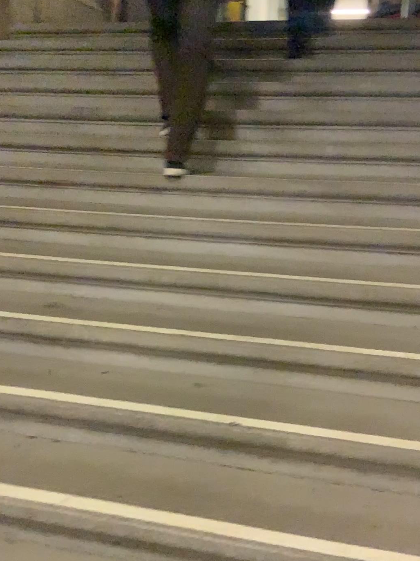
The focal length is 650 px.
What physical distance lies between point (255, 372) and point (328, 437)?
39 centimetres

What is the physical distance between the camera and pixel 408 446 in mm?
1862

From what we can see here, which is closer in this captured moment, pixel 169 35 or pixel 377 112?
pixel 169 35

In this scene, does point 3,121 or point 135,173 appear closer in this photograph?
point 135,173

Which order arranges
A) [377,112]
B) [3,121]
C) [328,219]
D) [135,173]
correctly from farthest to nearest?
1. [3,121]
2. [377,112]
3. [135,173]
4. [328,219]

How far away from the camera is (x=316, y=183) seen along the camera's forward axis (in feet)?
10.1

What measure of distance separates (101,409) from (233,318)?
0.62 metres

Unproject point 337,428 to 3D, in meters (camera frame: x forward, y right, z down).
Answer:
(2.02, 0.40, 0.46)

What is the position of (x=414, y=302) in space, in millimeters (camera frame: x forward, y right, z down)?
(2392, 741, 81)

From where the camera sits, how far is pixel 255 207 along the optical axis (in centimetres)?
291

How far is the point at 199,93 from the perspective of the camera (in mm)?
3191

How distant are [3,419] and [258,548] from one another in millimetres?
969

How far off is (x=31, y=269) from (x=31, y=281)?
0.08m

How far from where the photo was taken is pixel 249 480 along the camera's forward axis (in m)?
1.90

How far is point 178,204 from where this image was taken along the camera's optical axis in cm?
299

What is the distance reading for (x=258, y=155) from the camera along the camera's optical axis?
3333 mm

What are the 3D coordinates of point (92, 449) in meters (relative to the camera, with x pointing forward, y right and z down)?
(2.01, -0.37, 0.53)

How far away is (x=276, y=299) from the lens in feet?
8.12

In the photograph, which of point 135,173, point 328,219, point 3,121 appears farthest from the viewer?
point 3,121

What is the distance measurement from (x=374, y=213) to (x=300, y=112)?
1057 millimetres

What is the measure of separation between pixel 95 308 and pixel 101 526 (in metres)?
0.98

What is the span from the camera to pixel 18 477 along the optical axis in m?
1.89
